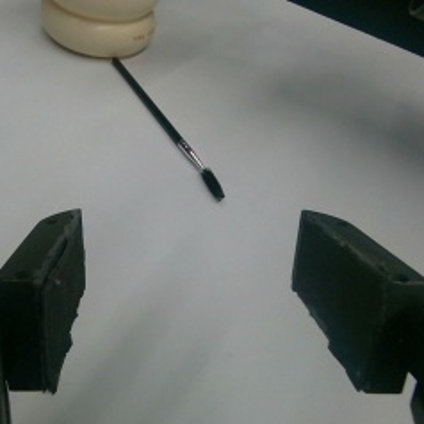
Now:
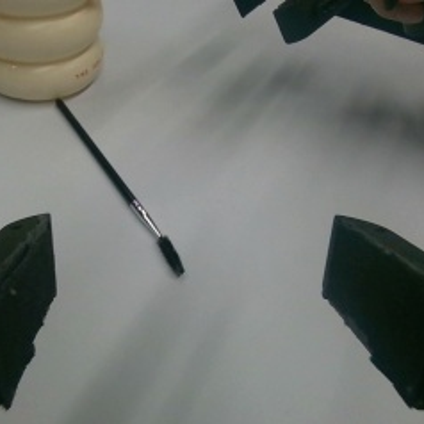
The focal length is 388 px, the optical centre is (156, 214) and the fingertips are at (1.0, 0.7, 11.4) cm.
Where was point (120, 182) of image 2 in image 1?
[168, 124]
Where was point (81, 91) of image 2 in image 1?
[136, 54]
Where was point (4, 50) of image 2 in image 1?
[73, 4]
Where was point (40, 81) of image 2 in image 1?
[102, 37]
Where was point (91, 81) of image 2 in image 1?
[145, 46]
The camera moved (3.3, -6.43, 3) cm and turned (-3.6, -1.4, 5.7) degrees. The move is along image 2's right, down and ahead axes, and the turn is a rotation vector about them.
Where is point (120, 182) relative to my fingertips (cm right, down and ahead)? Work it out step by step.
Match in image 1: (168, 124)
Lens distortion: small
Without the rotation = (168, 124) rotated by (3.6, 1.4, -5.7) degrees = (167, 97)
Shift in y = 97 − 182 = -85 px
Pixels from centre = 97 − 214 = -117 px
Depth = (focal length × move down − pixels from centre × move ahead) ÷ shift = (388 × (-6.43) − (-117) × 3) ÷ (-85) = (-2494.84 − (-351)) ÷ (-85) = -2143.84 ÷ (-85) = 25.2 cm
Right of the camera = (x − centre x) × depth ÷ focal length = (120 − 156) × 25.2 ÷ 388 = -2.3 cm
Down from the camera = (y − centre y) × depth ÷ focal length = (182 − 214) × 25.2 ÷ 388 = -2.1 cm
Offset = (right, down, depth) − fingertips = (-2.3, -2.1, 25.2) − (1.0, 0.7, 11.4) = (-3.3, -2.8, 13.8) cm
If I closed now, would that point be between the fingertips? no
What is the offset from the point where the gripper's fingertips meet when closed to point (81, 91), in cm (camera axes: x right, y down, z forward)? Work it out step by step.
Match in image 1: (136, 54)
Lens distortion: small
Without the rotation = (136, 54) rotated by (3.6, 1.4, -5.7) degrees = (128, 27)
Shift in y = 27 − 91 = -64 px
Pixels from centre = 27 − 214 = -187 px
Depth = (focal length × move down − pixels from centre × move ahead) ÷ shift = (388 × (-6.43) − (-187) × 3) ÷ (-64) = (-2494.84 − (-561)) ÷ (-64) = -1933.84 ÷ (-64) = 30.2 cm
Right of the camera = (x − centre x) × depth ÷ focal length = (81 − 156) × 30.2 ÷ 388 = -5.8 cm
Down from the camera = (y − centre y) × depth ÷ focal length = (91 − 214) × 30.2 ÷ 388 = -9.6 cm
Offset = (right, down, depth) − fingertips = (-5.8, -9.6, 30.2) − (1.0, 0.7, 11.4) = (-6.8, -10.3, 18.8) cm
If I closed now, would that point be between the fingertips? no
